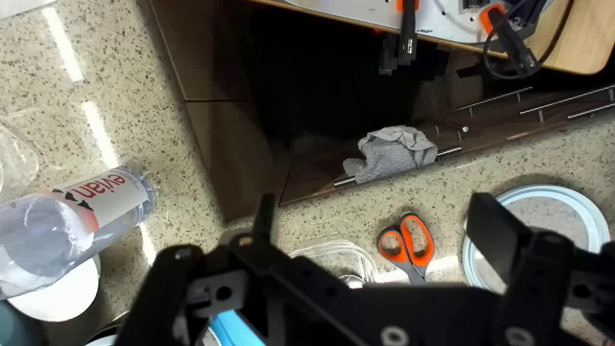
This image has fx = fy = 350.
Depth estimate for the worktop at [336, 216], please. 46.4 cm.
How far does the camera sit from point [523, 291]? 8.4 cm.
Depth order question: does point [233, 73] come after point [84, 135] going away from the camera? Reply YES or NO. YES.
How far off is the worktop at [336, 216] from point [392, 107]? 83.6 cm.
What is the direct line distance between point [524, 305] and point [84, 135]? 49.9 cm.
